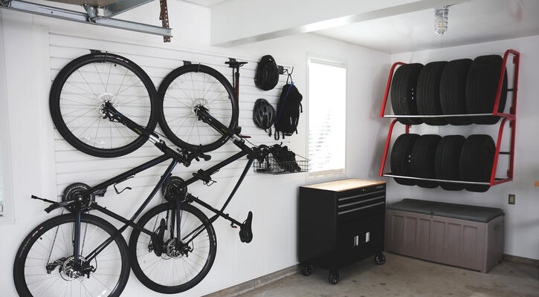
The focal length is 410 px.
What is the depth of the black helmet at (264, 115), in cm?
385.0
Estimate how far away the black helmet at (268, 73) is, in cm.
382.2
